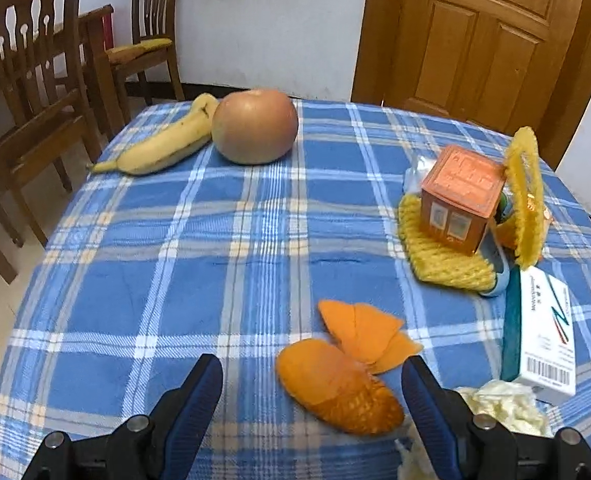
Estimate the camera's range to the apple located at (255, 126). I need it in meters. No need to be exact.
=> roughly 0.23 meters
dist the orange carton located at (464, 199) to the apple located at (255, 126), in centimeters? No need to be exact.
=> roughly 16 centimeters
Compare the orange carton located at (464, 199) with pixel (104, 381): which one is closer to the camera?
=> pixel (104, 381)
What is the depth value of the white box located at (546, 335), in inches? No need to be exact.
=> roughly 5 inches
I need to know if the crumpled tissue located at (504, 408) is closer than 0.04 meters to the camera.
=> no
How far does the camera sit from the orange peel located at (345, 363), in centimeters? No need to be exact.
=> roughly 13 centimeters
